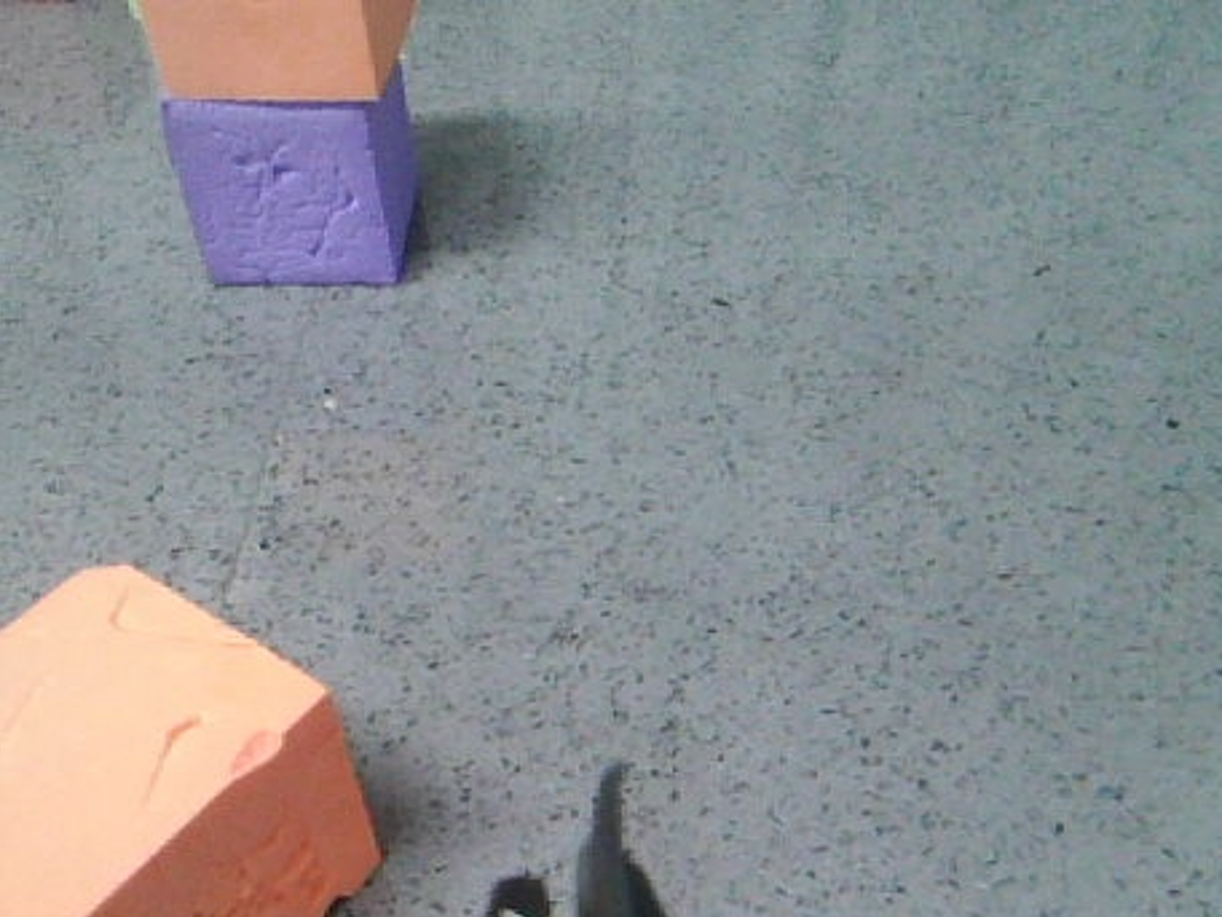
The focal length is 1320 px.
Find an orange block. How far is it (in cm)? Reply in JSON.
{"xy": [269, 52], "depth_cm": 35.3}
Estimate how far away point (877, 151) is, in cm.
43.8
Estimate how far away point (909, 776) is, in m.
0.28
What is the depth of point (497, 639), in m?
0.31
